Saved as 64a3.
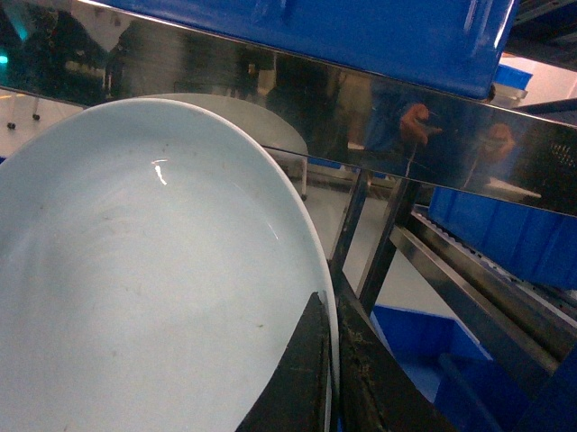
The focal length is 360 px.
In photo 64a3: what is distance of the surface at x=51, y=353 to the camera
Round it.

~13 cm

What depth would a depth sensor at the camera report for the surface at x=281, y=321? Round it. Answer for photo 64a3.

~10 cm

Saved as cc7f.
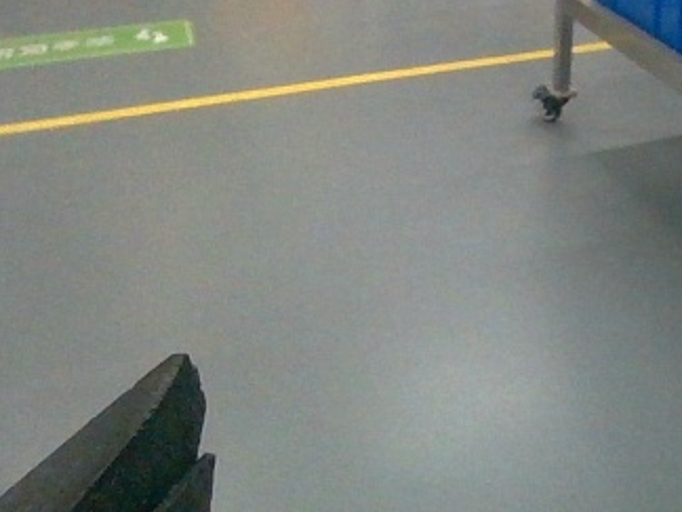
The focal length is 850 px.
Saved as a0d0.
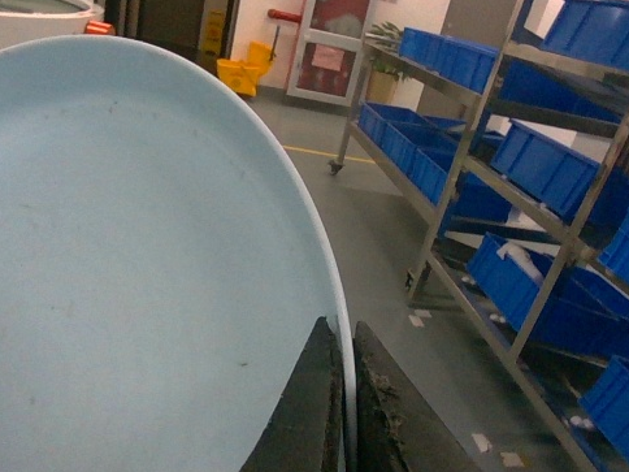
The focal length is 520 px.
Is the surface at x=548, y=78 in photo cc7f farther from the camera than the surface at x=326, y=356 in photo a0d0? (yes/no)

yes

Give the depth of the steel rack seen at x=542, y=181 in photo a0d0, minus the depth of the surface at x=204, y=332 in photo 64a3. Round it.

154 cm

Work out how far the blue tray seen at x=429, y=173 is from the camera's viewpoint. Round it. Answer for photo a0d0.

~238 cm

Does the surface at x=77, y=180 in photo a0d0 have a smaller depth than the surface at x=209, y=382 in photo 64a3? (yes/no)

no

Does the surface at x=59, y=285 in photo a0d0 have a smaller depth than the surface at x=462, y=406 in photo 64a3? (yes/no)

yes

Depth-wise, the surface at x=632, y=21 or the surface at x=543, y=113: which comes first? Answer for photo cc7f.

the surface at x=632, y=21

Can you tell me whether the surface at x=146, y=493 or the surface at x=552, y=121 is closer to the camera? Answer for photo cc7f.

the surface at x=146, y=493

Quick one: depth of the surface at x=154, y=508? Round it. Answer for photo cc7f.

~10 cm

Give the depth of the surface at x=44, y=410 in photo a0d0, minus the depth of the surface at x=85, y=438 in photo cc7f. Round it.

3 cm

